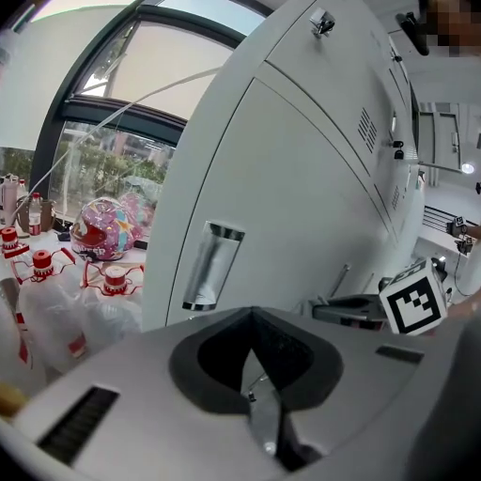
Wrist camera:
[request] Determine the physical width of the metal handle seen at (220, 244).
[reply] roughly 3.8 cm
